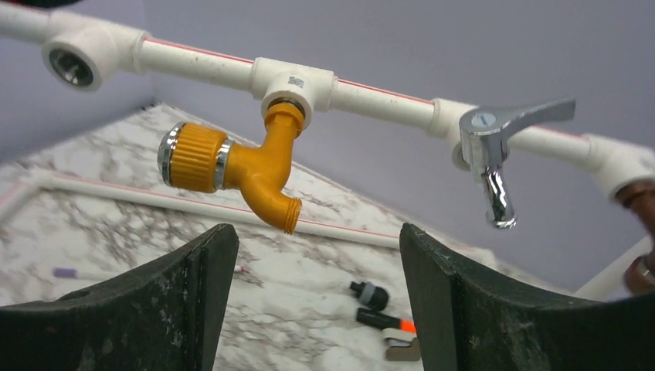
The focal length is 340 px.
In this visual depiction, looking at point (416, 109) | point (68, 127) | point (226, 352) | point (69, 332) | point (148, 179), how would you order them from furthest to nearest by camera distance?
point (68, 127) > point (148, 179) > point (226, 352) > point (416, 109) > point (69, 332)

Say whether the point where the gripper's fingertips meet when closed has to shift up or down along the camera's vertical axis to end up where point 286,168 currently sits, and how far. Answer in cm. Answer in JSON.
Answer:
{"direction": "up", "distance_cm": 3.0}

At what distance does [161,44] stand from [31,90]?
0.619 meters

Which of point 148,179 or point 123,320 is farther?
point 148,179

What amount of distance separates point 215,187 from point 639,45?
59.9 cm

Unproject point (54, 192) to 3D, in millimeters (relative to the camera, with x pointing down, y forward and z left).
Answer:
(9, 606, 503)

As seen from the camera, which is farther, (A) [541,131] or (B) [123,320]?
(A) [541,131]

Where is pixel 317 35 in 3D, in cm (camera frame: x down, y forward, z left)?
(-29.2, 64.4, 2.2)

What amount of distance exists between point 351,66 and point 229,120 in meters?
0.378

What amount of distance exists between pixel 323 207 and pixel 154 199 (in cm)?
33.6

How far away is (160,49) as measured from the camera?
25.7 centimetres

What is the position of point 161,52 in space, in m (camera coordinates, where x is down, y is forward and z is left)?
(-0.105, 0.258, 0.131)

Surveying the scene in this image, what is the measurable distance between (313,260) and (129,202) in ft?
1.187

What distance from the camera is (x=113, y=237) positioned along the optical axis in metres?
0.561

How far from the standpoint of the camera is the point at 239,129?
862 millimetres

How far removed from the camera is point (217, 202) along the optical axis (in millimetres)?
678

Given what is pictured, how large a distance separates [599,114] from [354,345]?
523 mm

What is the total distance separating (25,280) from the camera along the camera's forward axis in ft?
1.559

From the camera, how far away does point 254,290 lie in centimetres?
54.5

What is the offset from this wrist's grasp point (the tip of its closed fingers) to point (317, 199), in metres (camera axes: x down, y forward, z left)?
(0.009, 0.604, 0.021)

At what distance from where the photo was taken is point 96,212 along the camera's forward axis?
59.2 cm

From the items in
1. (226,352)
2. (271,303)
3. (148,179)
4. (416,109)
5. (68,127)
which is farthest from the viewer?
(68,127)

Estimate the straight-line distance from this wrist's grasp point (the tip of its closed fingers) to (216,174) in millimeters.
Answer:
70

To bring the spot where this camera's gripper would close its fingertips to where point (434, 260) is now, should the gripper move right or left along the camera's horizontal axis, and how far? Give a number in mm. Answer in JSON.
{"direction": "right", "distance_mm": 37}

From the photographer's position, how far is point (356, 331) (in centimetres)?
52.9

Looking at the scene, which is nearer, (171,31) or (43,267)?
(43,267)

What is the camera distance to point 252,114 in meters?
0.818
